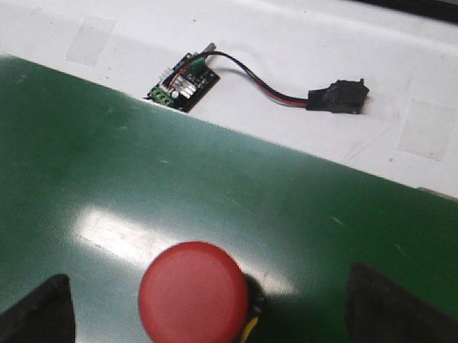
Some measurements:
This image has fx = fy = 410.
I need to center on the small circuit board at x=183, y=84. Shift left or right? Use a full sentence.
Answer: With respect to the fingers, the small circuit board at x=183, y=84 is located on the left.
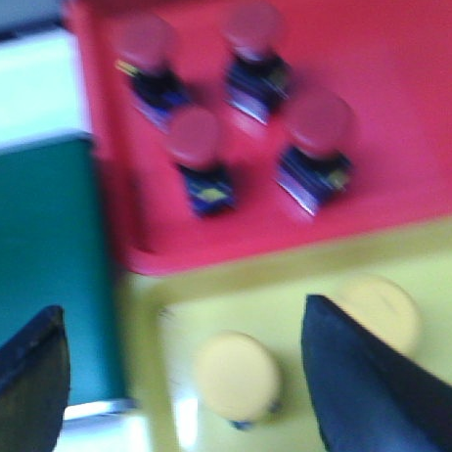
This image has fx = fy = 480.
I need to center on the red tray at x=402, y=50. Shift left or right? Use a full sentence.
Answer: With respect to the fingers, the red tray at x=402, y=50 is located on the right.
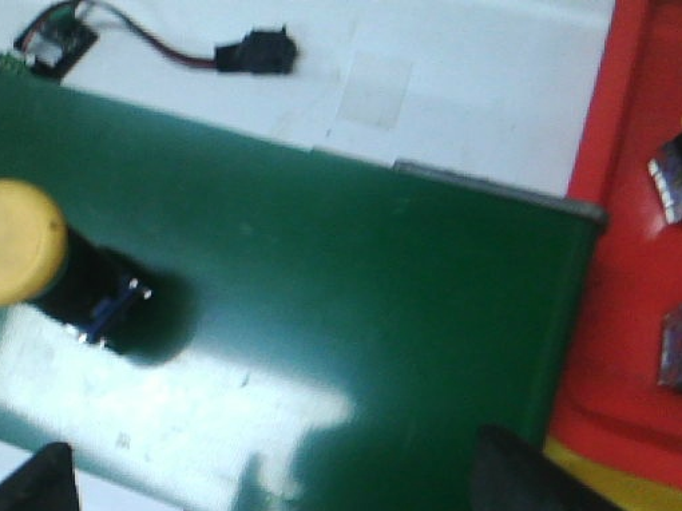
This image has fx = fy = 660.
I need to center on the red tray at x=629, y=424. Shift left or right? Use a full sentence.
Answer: With respect to the fingers, the red tray at x=629, y=424 is located on the right.
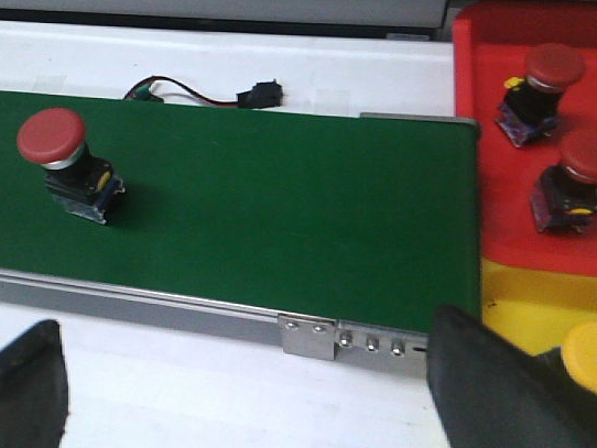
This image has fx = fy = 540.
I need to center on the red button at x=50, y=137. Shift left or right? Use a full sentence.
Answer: With respect to the fingers, the red button at x=50, y=137 is located on the left.
